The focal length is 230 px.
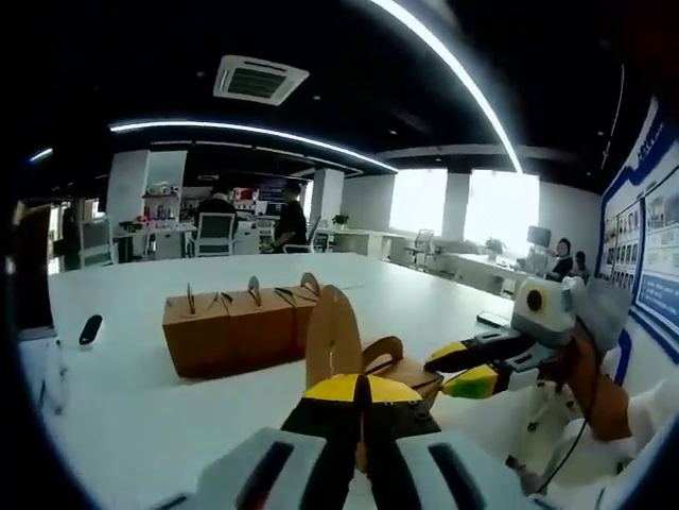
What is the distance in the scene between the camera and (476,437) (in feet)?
0.597

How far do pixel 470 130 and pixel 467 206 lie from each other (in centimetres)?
172.2

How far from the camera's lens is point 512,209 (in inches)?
135.46

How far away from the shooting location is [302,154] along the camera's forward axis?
15.437 feet

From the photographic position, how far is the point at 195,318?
0.224 m

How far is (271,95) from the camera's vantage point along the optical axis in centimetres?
183.3

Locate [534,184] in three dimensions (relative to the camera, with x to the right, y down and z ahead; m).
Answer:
(3.402, -1.717, 3.021)

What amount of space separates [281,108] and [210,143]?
2.103 meters

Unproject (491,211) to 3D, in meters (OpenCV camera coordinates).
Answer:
(2.707, -1.242, 3.776)

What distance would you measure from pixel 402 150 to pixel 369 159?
777 mm

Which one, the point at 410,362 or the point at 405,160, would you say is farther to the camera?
the point at 405,160

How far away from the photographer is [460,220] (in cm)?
425.0

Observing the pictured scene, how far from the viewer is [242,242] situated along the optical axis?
9.299ft

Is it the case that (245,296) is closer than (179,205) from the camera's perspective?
Yes

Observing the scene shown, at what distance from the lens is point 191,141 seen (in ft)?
10.244

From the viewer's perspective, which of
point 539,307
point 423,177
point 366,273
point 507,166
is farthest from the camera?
point 423,177

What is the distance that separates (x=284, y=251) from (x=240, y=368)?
7.214ft

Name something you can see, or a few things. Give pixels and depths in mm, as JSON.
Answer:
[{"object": "box", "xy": [401, 372], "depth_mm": 191}, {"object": "dark phone", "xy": [493, 318], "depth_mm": 537}]
